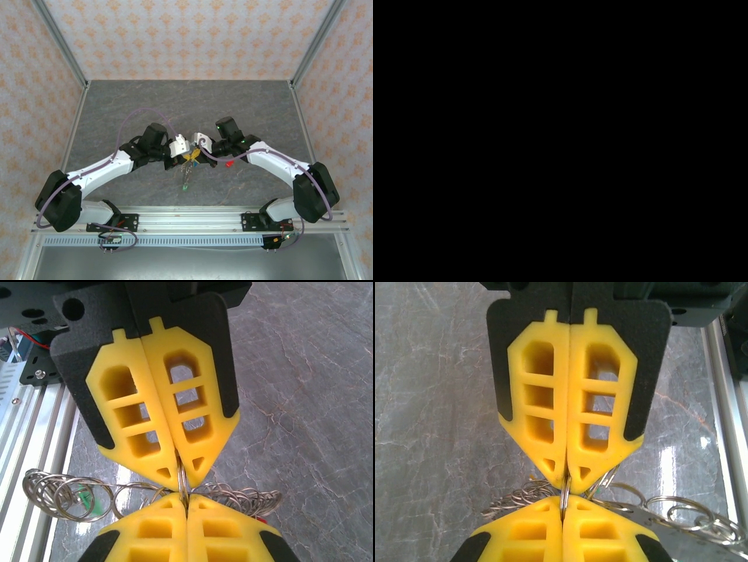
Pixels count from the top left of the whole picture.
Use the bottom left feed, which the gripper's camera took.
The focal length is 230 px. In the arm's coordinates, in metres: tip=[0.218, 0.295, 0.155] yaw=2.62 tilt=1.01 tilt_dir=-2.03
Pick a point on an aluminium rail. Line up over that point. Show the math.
Aluminium rail: at (32, 433)
Where the gripper would land: (204, 536)
Offset right in the picture ≈ -0.220 m
Offset up in the picture ≈ 0.122 m
Picture right, in the arm's axes = (cos(yaw), sin(yaw)) = (cos(2.62), sin(2.62)) = (-0.867, 0.498)
Picture up, in the arm's axes = (-sin(yaw), cos(yaw)) = (-0.498, -0.867)
Move = offset right × picture right + offset up × picture up = -0.220 × (-0.867, 0.498) + 0.122 × (-0.498, -0.867) = (0.130, -0.215) m
Target = tip + move = (0.218, 0.295) + (0.130, -0.215) = (0.348, 0.080) m
Distance to move = √(0.130² + (-0.215)²) = 0.251 m
Already lined up (within 0.02 m)? 0.251 ≥ 0.02, so no
